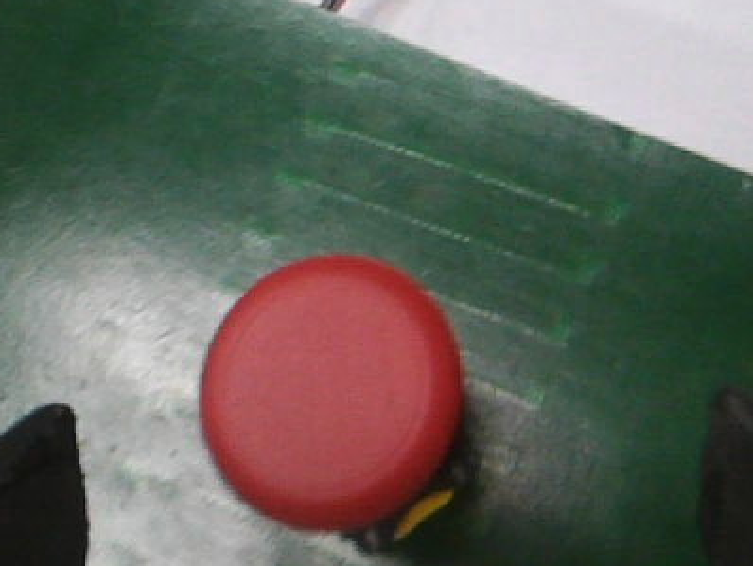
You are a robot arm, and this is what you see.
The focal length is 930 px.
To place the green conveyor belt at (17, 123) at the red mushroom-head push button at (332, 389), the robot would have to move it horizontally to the right in the image.
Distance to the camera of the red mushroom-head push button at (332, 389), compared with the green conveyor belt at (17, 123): closer.
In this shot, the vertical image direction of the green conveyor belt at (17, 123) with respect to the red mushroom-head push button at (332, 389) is up.
